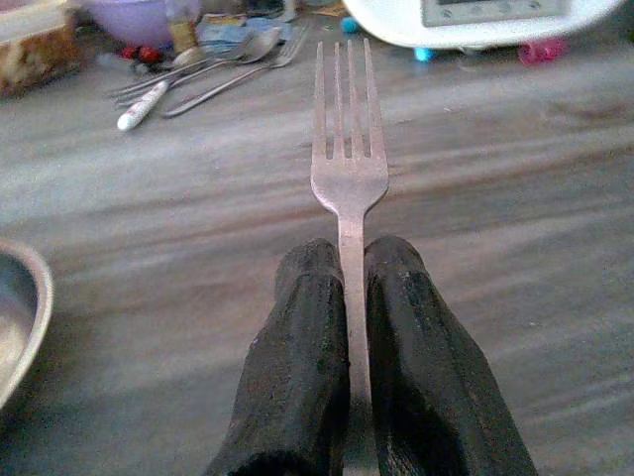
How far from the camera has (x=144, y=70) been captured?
15.98 inches

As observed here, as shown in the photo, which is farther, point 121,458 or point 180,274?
point 180,274

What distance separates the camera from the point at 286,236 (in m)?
0.201

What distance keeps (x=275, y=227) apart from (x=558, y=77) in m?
0.257

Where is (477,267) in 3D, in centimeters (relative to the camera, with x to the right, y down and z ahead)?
(7.0, 1.6, 17.4)

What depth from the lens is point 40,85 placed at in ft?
1.338

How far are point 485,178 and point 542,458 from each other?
144 mm

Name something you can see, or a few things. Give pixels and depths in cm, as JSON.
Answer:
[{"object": "silver fork", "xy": [347, 174], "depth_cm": 12.1}]

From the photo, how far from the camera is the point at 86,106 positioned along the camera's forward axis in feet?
1.171

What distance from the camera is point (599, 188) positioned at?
0.676 feet

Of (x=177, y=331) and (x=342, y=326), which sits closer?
(x=342, y=326)

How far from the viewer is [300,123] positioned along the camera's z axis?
0.959ft

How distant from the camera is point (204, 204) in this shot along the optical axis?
22.8cm

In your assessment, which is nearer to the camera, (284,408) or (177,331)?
(284,408)

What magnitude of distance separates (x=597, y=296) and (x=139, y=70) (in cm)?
42.4

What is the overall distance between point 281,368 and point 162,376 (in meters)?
0.108

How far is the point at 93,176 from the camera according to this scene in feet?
0.872

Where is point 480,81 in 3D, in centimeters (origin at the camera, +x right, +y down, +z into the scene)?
(13.0, -11.8, 31.7)
